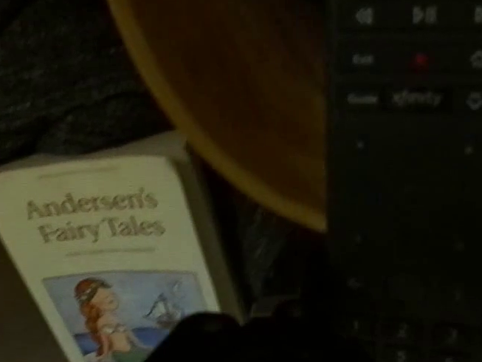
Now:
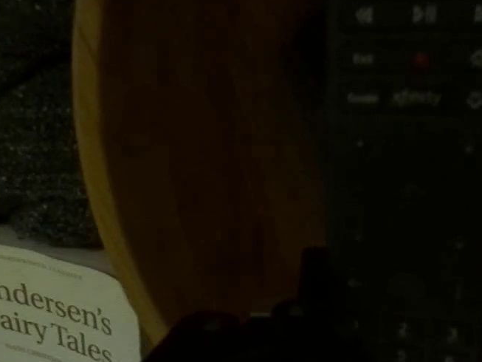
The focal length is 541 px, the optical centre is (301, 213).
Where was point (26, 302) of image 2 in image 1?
[74, 209]
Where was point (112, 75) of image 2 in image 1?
out of view
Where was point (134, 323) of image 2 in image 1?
[178, 186]
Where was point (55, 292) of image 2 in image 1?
[99, 190]
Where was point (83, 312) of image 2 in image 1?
[128, 197]
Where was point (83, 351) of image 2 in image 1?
[136, 231]
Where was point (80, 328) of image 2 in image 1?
[129, 212]
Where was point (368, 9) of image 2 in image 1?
moved
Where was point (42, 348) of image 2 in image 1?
[98, 245]
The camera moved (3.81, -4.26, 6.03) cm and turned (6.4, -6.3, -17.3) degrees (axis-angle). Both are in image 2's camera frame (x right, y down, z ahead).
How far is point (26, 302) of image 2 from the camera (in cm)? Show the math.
Match in image 1: (74, 209)
Lens distortion: small
Without the rotation = (74, 209) rotated by (-6.4, 6.3, 17.3) degrees = (143, 212)
Shift in x = 143 - 26 = 117 px
Pixels from centre = 143 - 301 = -158 px
Depth = (focal length · move right - pixels from centre · move ahead) / shift = (541 · 3.81 - (-158) · 6.03) / 117 = (2061.21 - (-952.74)) / 117 = 3013.95 / 117 = 25.8 cm
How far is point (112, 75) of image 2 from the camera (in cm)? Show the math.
Match in image 1: out of view, so can't triangulate
Depth by eye ≈ 15.2 cm
